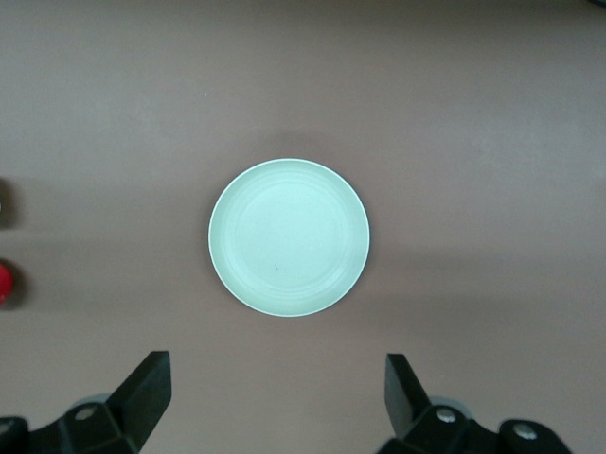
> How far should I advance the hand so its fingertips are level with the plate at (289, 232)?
369 mm
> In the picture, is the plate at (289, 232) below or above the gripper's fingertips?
Above
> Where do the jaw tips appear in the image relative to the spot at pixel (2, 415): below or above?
Above
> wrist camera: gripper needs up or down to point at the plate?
Up
